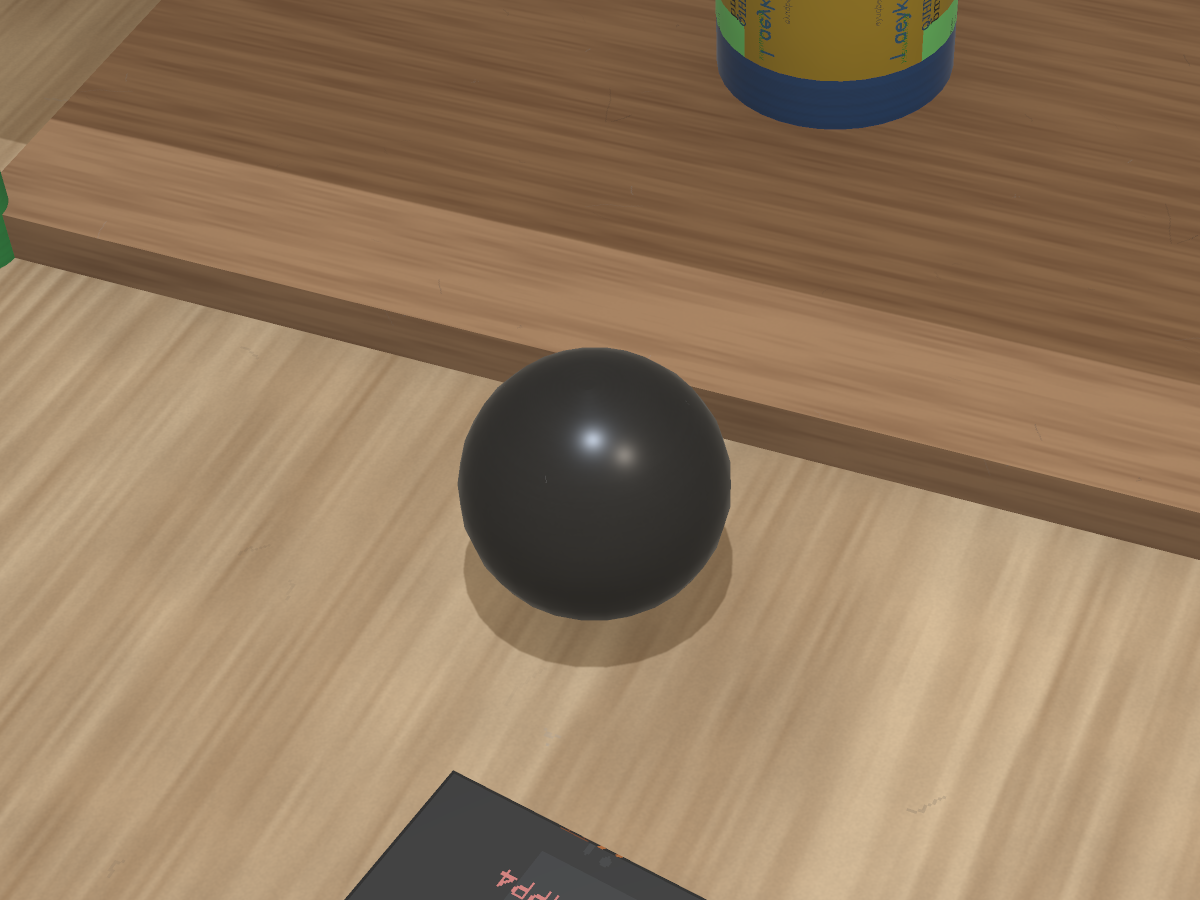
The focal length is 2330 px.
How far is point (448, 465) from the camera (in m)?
0.530
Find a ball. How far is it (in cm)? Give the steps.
Pixel: (594, 484)
Edges: (594, 347), (594, 620)
Size in the image = 620 - 347 = 273 px
Physical size: about 5.5 cm
Distance = focal length * physical size / size in the image = 2330 * 5.5 / 273 = 46.9 cm
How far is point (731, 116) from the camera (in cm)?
59.4
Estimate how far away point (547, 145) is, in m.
0.589
